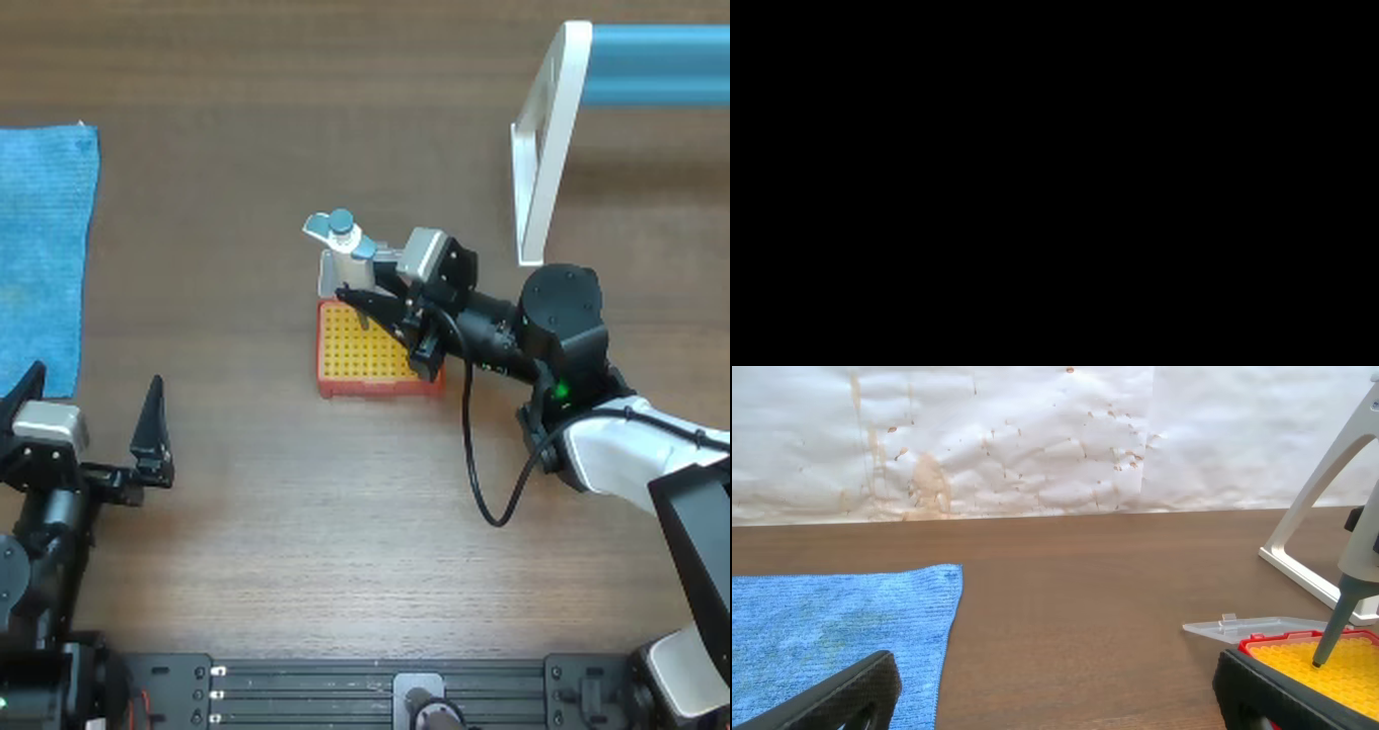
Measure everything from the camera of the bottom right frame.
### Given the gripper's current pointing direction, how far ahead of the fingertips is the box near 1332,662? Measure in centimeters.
Approx. 14.2 cm.

